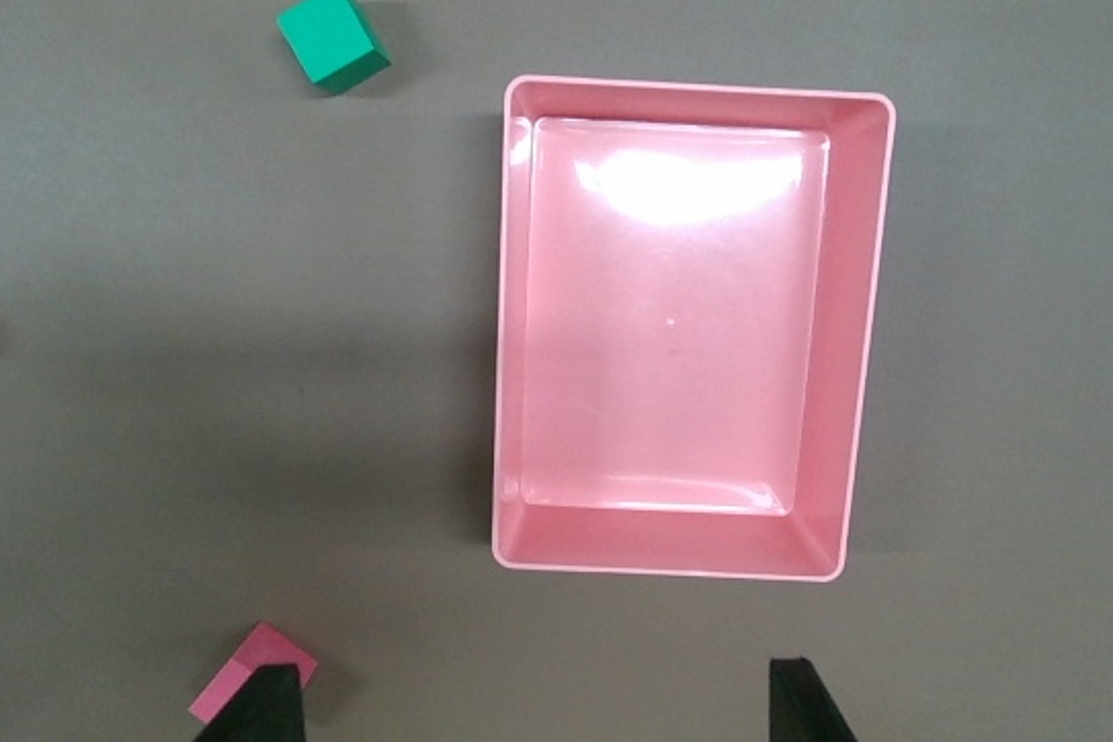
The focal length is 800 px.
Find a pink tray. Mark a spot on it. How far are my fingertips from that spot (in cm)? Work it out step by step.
Where the fingertips would meet: at (536, 671), depth: about 16.4 cm
Pink tray: at (691, 226), depth: about 59.3 cm
Forward = object depth - fingertip depth = 59.3 - 16.4 = 42.9 cm
Right of the fingertips: about 8.8 cm
Down from the fingertips: about -17.6 cm
Straight-line distance = sqrt(forward^2 + right^2 + down^2) = sqrt(42.9^2 + 8.8^2 + (-17.6)^2) = 47.2 cm
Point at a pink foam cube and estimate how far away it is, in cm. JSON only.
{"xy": [267, 646], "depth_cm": 64.5}
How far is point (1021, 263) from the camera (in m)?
0.598
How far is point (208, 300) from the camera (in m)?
0.606
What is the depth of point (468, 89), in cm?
57.5
